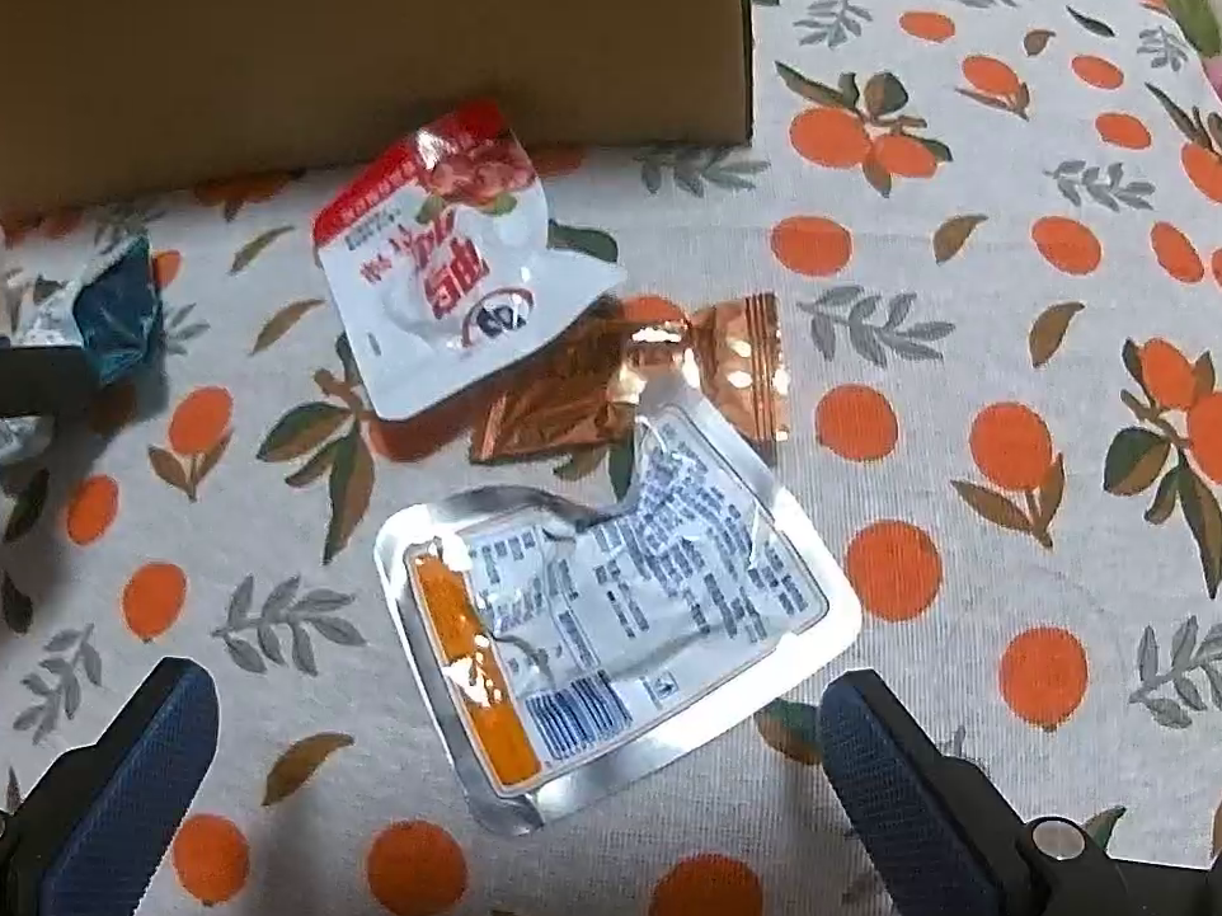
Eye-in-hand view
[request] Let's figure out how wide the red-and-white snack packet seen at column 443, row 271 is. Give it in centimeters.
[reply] about 6.5 cm
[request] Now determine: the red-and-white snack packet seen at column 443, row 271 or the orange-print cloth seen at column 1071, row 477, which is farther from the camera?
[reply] the red-and-white snack packet
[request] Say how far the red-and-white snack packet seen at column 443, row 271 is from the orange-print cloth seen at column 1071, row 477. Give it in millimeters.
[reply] about 158 mm
